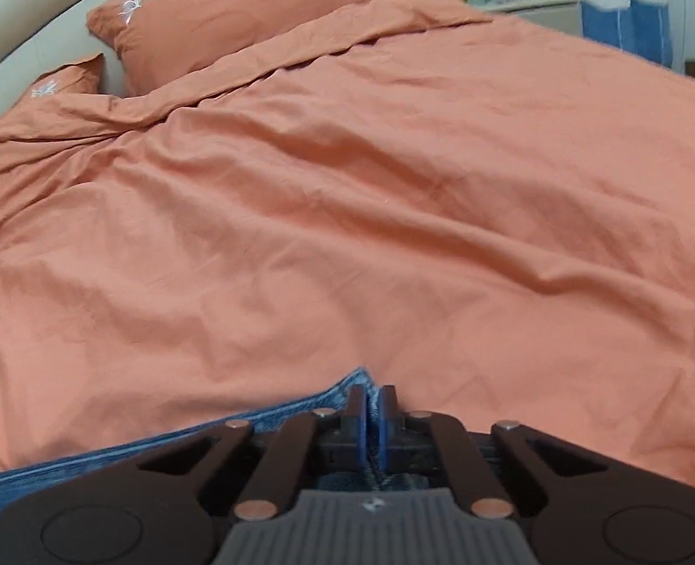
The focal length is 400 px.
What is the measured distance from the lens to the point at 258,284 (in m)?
0.218

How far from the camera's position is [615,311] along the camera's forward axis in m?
0.144

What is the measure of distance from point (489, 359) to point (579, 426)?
47mm

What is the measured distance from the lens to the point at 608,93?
268 millimetres

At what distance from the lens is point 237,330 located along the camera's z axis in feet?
0.667

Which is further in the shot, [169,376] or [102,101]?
[102,101]

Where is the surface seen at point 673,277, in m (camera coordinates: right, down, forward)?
(0.142, -0.004, 0.132)

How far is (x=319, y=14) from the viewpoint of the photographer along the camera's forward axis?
0.632 meters

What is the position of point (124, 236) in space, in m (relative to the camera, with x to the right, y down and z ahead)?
(-0.201, -0.043, 0.317)

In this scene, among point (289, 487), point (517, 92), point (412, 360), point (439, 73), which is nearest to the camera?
point (289, 487)

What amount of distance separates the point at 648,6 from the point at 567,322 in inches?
58.15

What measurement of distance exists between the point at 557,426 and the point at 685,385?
0.186 feet

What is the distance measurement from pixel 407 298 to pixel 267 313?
7.2 cm

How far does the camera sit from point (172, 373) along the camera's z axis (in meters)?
0.199

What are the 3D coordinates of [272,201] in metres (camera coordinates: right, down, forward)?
(-0.050, -0.054, 0.262)

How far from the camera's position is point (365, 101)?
32.4cm

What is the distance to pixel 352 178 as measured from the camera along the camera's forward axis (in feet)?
0.825

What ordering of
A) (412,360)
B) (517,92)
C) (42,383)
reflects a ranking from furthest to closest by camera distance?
(517,92) → (42,383) → (412,360)

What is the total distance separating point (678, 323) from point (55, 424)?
1.157 ft

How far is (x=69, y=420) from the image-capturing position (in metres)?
0.201

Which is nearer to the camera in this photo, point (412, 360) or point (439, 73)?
point (412, 360)

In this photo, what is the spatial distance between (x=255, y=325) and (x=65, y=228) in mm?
352
